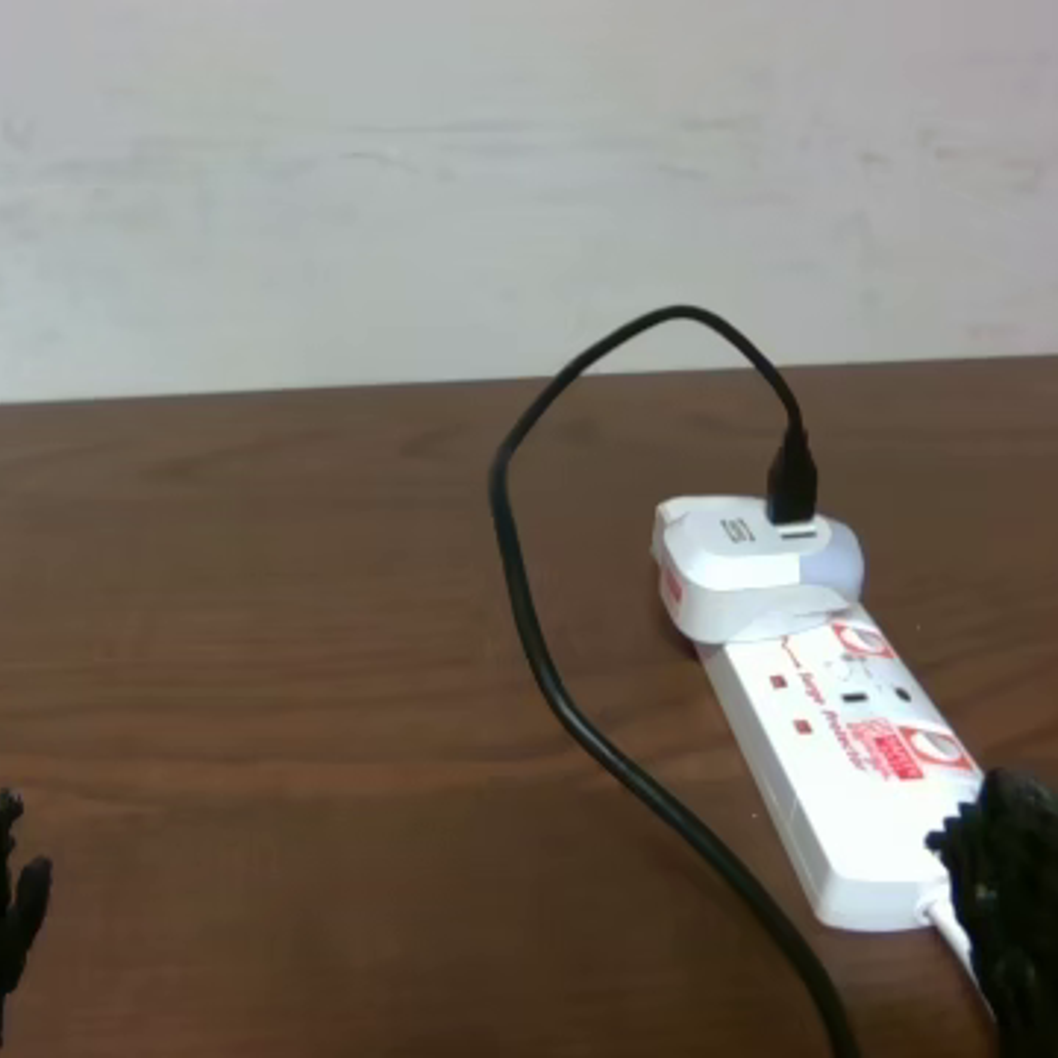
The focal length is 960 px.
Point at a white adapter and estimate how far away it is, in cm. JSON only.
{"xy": [759, 577], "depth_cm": 33.1}
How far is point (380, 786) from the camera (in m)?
0.32
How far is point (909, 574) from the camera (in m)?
0.42
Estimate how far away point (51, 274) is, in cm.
56.1
